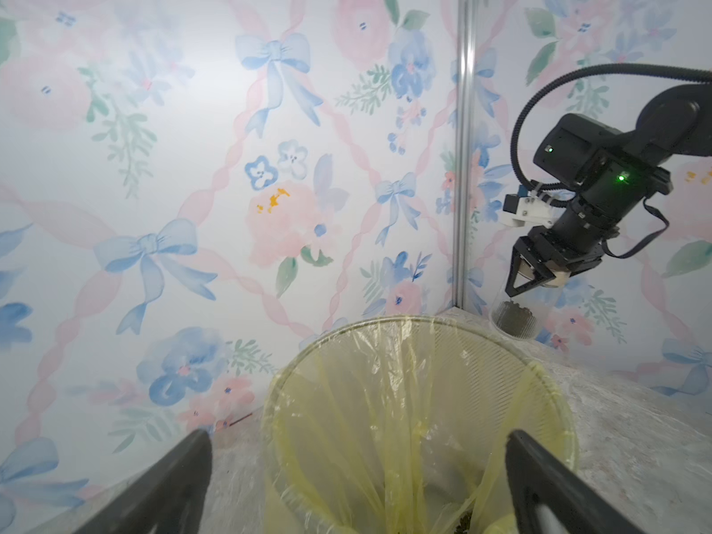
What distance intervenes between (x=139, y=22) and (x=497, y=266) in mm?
916

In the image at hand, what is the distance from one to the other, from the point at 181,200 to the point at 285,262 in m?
0.221

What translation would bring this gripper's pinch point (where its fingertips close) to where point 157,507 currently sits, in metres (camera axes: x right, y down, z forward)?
(-0.049, 0.000, -0.025)

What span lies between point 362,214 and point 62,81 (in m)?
0.536

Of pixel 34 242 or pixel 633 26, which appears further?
pixel 633 26

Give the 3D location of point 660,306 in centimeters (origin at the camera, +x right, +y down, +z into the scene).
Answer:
(62.1, 7.6, 58.6)

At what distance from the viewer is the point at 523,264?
17.28 inches

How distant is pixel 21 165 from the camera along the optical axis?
40.7 centimetres

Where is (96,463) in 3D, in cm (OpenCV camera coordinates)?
(-44.7, 31.8, 52.1)

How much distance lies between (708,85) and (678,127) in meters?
0.036

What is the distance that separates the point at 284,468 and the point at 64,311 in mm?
461

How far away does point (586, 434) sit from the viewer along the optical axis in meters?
0.512

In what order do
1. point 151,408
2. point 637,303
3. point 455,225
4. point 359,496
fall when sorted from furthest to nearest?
point 455,225 > point 637,303 > point 151,408 > point 359,496

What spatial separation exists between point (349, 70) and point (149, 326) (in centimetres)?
60.6

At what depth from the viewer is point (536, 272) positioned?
1.392 ft

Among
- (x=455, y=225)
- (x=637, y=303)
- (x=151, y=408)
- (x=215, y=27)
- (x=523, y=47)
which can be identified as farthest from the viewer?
(x=455, y=225)

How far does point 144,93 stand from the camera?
0.469 meters

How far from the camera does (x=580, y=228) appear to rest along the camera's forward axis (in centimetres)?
37.6

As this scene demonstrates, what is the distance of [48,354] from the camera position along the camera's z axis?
45.8 centimetres

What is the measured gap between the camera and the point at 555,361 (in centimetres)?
68.6

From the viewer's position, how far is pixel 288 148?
609 mm

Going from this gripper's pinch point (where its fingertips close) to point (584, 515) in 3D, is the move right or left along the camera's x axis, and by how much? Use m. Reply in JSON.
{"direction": "right", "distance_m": 0.045}

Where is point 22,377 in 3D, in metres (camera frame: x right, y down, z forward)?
(-0.486, 0.150, 0.446)

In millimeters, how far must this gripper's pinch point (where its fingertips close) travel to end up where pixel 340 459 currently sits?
273

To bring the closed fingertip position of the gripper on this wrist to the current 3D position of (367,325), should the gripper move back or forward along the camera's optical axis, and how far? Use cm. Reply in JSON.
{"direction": "forward", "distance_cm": 28.9}

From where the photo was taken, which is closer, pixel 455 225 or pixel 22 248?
pixel 22 248

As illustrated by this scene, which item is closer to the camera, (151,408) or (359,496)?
(359,496)
